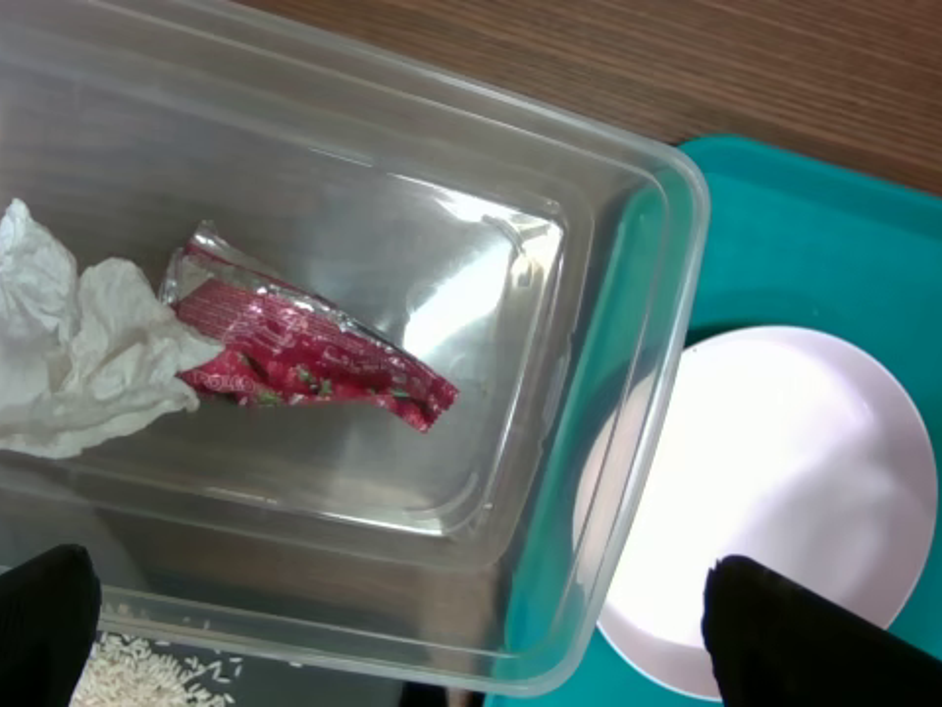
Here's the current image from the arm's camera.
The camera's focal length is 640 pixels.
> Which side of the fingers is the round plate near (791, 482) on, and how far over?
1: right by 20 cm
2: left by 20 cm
1: right by 20 cm
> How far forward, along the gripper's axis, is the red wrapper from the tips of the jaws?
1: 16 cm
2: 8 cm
1: 16 cm
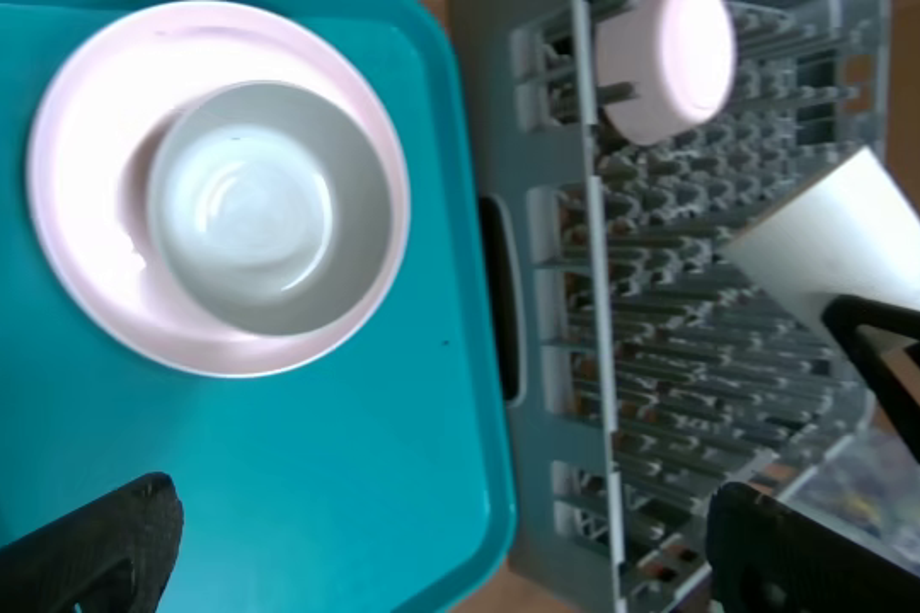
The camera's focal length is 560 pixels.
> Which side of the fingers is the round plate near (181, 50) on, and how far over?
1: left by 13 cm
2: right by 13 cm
1: left by 13 cm
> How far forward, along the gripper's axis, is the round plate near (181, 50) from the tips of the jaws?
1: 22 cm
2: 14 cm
1: 22 cm
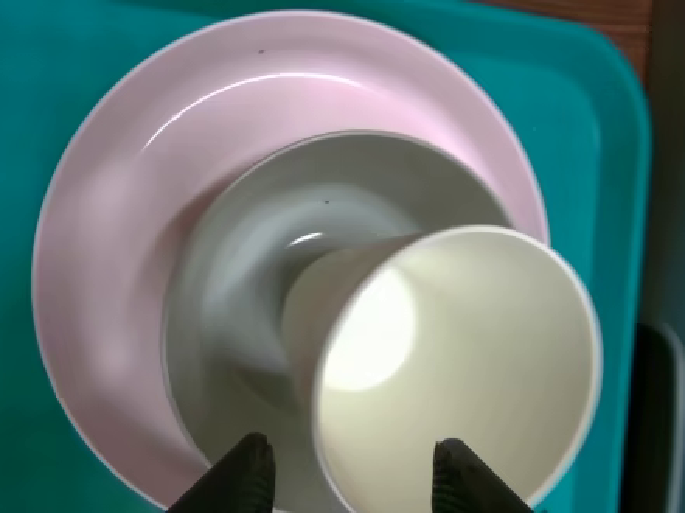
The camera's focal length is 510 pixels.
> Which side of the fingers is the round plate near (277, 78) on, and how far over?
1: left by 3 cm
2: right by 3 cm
1: left by 3 cm
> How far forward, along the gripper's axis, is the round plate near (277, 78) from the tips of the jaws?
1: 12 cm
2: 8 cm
1: 12 cm
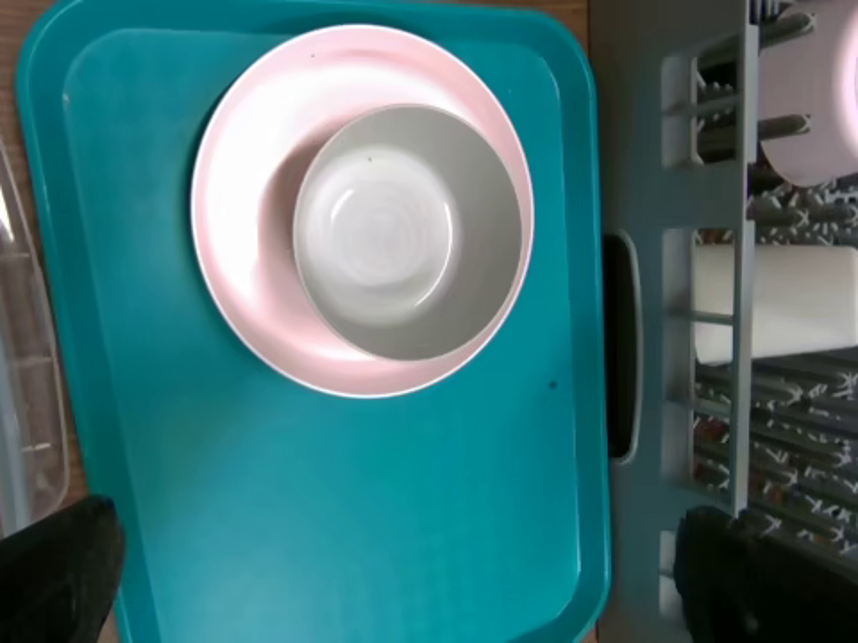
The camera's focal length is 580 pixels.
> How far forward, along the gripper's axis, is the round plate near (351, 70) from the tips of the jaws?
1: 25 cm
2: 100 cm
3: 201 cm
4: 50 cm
1: 25 cm
